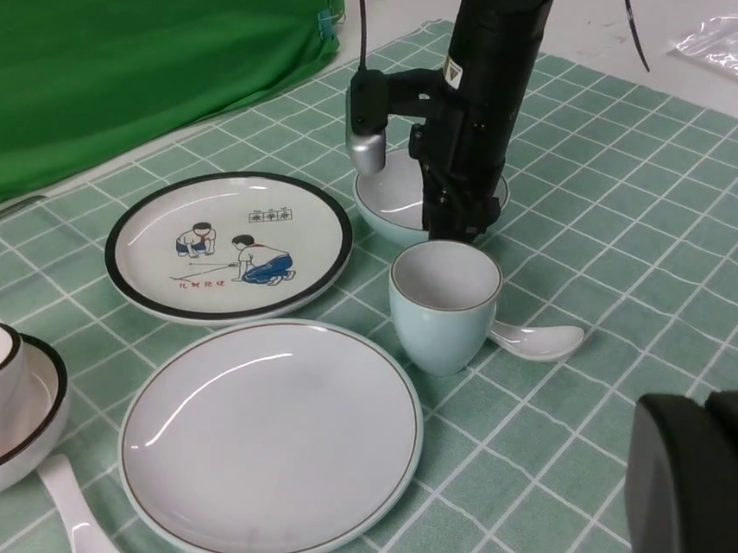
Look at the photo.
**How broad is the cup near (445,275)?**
I'd put it at 6.7 centimeters.

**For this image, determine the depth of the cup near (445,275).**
The depth is 53.5 centimeters.

